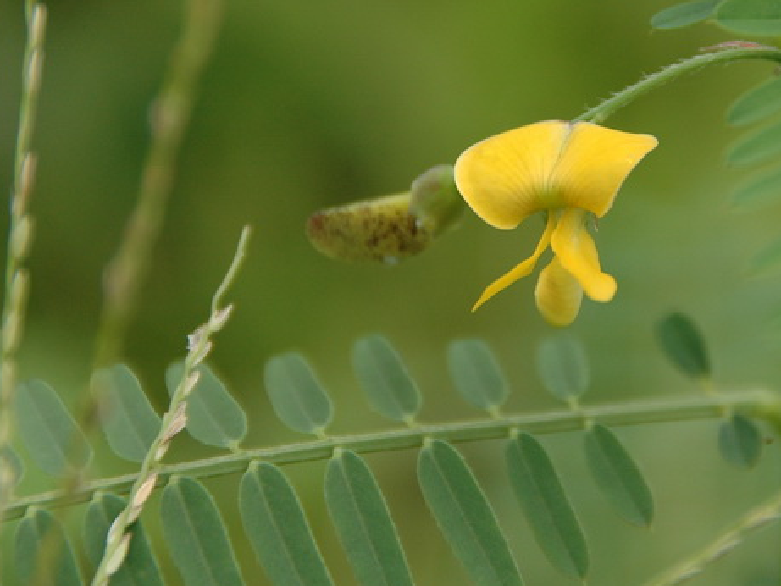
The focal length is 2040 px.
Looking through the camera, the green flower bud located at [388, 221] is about 7.9 inches away.
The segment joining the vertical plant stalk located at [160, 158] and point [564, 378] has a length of 2.0 inches.
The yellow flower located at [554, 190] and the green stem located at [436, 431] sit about 1.1 inches from each other.
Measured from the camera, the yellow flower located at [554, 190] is 7.2 inches away.
